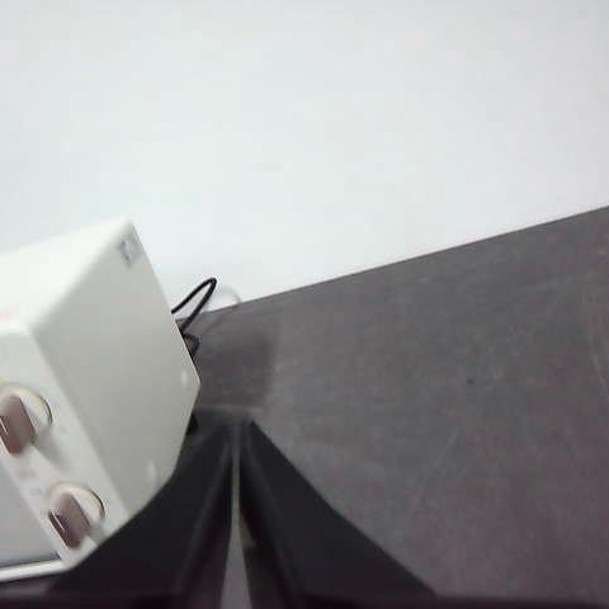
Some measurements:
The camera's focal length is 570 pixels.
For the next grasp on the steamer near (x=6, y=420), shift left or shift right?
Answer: left
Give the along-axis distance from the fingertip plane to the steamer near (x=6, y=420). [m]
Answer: 0.17 m
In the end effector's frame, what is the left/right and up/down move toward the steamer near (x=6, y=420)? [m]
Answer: left 0.13 m, then down 0.11 m
